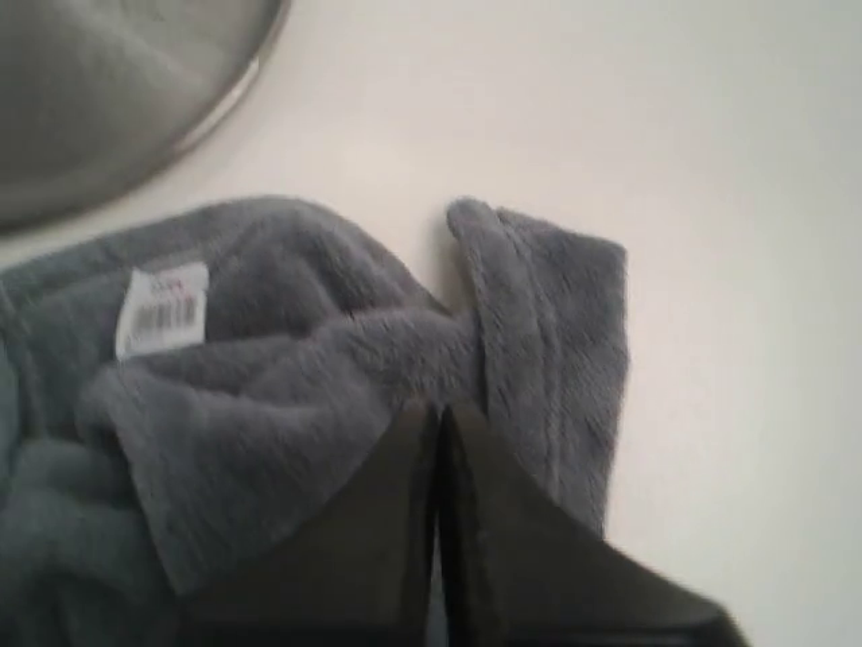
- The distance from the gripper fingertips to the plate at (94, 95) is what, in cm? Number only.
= 25.3
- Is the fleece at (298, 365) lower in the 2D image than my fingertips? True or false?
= false
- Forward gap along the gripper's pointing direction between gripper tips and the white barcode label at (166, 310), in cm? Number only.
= 12.5
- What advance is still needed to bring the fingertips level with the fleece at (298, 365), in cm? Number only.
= 9.5
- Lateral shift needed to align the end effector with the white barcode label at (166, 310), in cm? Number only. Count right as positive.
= -9.5
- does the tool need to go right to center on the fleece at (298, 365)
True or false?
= false
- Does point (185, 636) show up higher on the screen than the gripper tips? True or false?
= false
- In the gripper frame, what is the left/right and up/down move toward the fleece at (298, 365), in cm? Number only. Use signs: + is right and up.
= (-4.3, -2.4)
